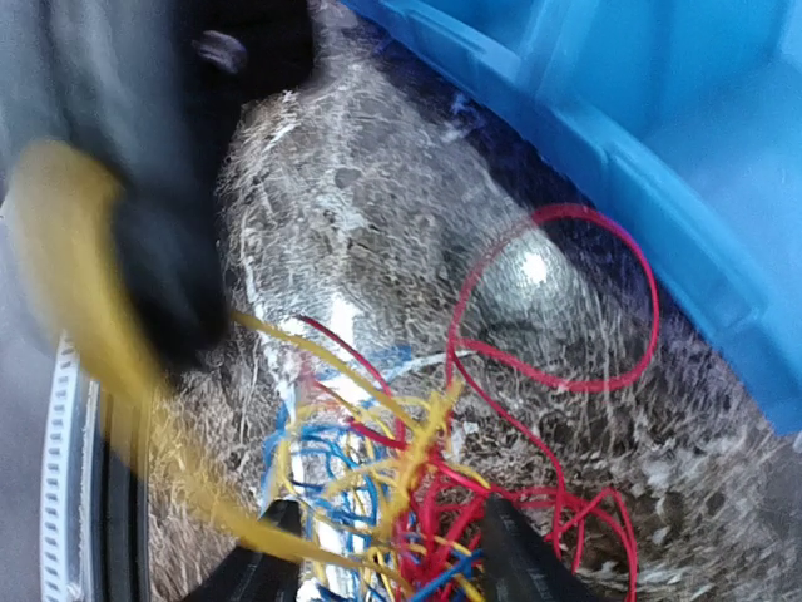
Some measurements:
Is the gripper going to be short of the smooth-walled blue plastic bin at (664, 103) even after moving 30 centimeters in the direction it points?
Answer:
No.
In gripper terms, how much left/right and up/down until the tool tip points at the smooth-walled blue plastic bin?
Answer:
Right by 13.3 centimeters, then up by 10.4 centimeters.
